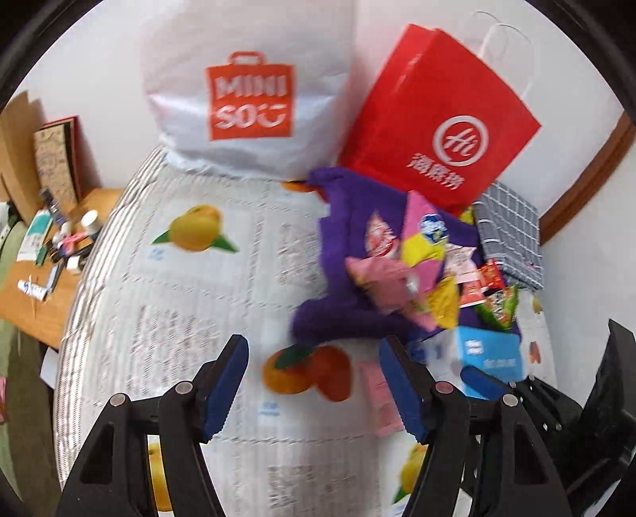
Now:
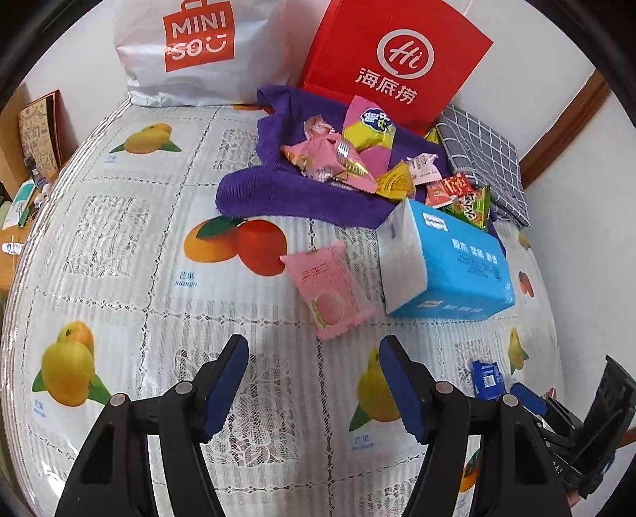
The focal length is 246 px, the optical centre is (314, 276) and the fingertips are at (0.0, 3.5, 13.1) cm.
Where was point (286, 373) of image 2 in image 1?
[352, 473]
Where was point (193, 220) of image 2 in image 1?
[267, 348]
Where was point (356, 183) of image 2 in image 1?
[414, 316]
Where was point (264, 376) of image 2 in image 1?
[336, 478]
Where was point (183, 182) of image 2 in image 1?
[247, 299]
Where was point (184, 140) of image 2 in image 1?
[237, 235]
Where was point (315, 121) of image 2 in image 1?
[372, 222]
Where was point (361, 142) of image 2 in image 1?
[418, 259]
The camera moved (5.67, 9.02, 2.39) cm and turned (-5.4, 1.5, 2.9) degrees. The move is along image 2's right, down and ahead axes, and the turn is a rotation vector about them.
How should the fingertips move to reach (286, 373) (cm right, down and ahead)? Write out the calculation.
In image 1: (352, 473)
Lens distortion: too large to triangulate
Estimated depth ≈ 15.6 cm
Right of the camera ≈ -1.9 cm
Down from the camera ≈ 6.6 cm
Offset = (right, down, depth) - fingertips = (-1.9, 6.6, 15.6) - (0.0, 3.5, 13.1) = (-1.9, 3.1, 2.5) cm
Between the fingers? no
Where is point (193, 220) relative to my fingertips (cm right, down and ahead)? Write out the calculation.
In image 1: (267, 348)
Lens distortion: too large to triangulate
Estimated depth ≈ 17.9 cm
Right of the camera ≈ -9.9 cm
Down from the camera ≈ -4.6 cm
Offset = (right, down, depth) - fingertips = (-9.9, -4.6, 17.9) - (0.0, 3.5, 13.1) = (-9.9, -8.1, 4.8) cm
Between the fingers? no
